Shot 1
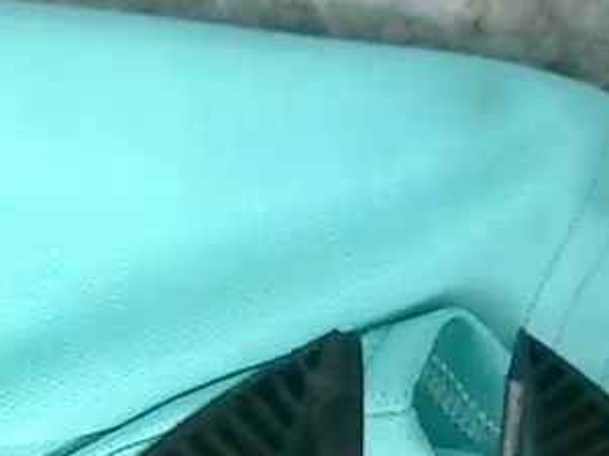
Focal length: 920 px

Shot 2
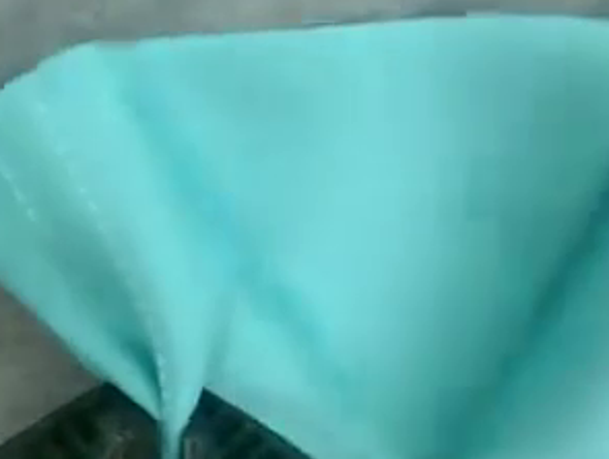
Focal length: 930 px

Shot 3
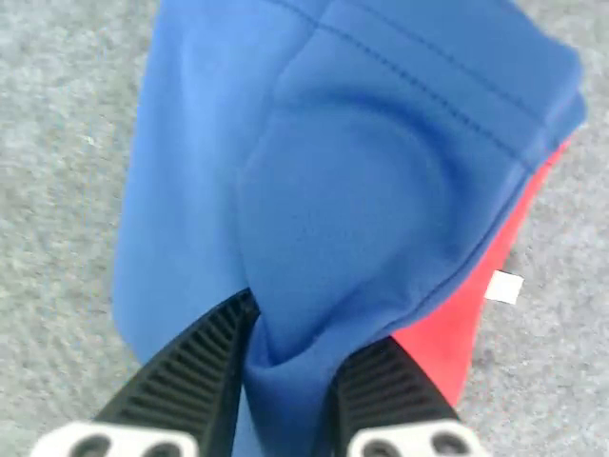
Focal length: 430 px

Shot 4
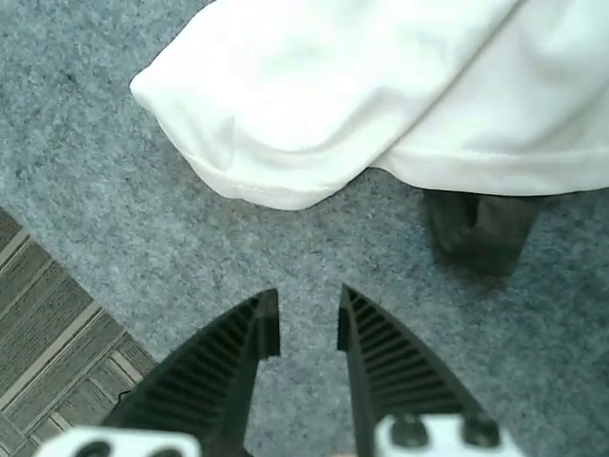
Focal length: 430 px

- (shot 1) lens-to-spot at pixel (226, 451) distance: 10.7 cm.
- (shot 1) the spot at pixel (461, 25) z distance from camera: 14.8 cm.
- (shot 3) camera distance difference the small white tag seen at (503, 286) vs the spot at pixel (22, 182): 3.3 cm.
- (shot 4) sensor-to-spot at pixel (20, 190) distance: 22.2 cm.
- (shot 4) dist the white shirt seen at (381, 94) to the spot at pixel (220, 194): 8.5 cm.
